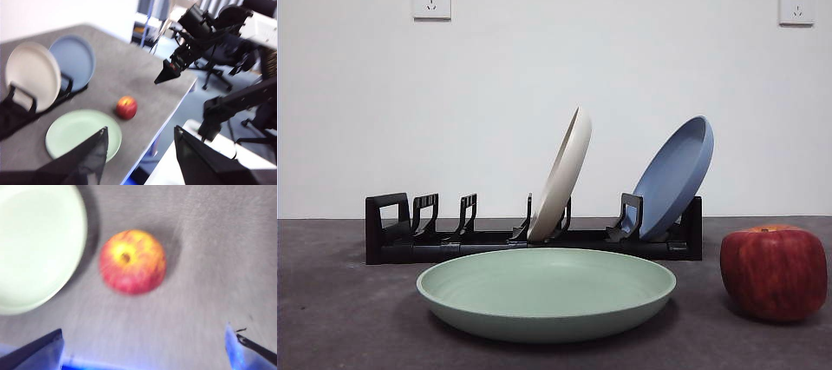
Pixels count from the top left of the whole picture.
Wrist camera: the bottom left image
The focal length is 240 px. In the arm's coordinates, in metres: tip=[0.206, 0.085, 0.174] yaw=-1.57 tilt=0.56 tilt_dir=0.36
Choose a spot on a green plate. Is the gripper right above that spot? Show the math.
Green plate: pixel (21, 235)
Where the gripper would land: (174, 330)
Error right in the image ≈ -0.218 m
Error up in the image ≈ 0.131 m
Image right, in the arm's axes = (cos(yaw), sin(yaw)) = (cos(-1.57), sin(-1.57)) = (0.001, -1.000)
Image up, in the arm's axes = (-sin(yaw), cos(yaw)) = (1.000, 0.001)
Move = error right × image right + error up × image up = -0.218 × (0.001, -1.000) + 0.131 × (1.000, 0.001) = (0.131, 0.218) m
Goal = tip + move = (0.206, 0.085) + (0.131, 0.218) = (0.337, 0.303) m
Length of the move = √(0.131² + 0.218²) = 0.254 m
Lined up (within 0.02 m)? 0.254 ≥ 0.02, so no
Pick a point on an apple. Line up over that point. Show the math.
Apple: pixel (132, 261)
Where the gripper would land: (174, 330)
Error right in the image ≈ -0.036 m
Error up in the image ≈ 0.071 m
Image right, in the arm's axes = (cos(yaw), sin(yaw)) = (cos(-1.57), sin(-1.57)) = (0.001, -1.000)
Image up, in the arm's axes = (-sin(yaw), cos(yaw)) = (1.000, 0.001)
Move = error right × image right + error up × image up = -0.036 × (0.001, -1.000) + 0.071 × (1.000, 0.001) = (0.071, 0.036) m
Goal = tip + move = (0.206, 0.085) + (0.071, 0.036) = (0.277, 0.121) m
Length of the move = √(0.071² + 0.036²) = 0.080 m
Lined up before the move (within 0.02 m)? 0.080 ≥ 0.02, so no
